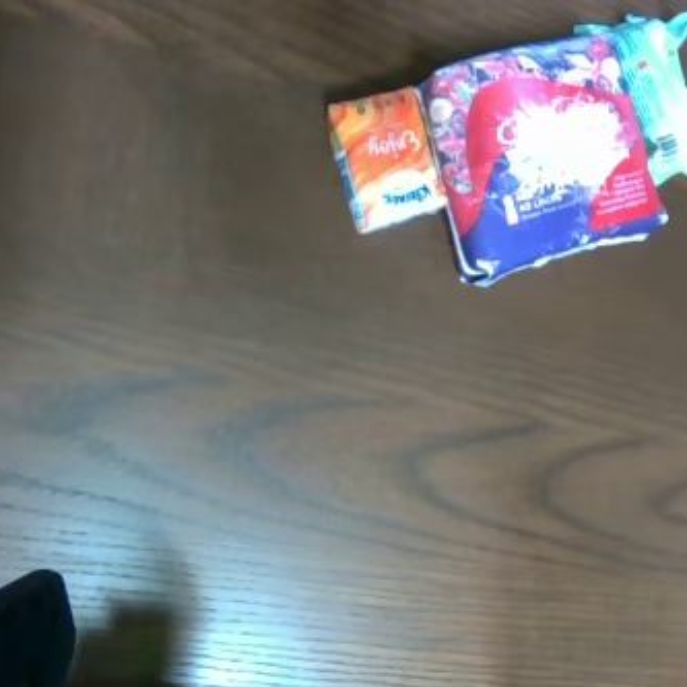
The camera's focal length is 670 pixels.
How wide should I open the fingers to get around the orange packet, in cm?
=> 5.4 cm
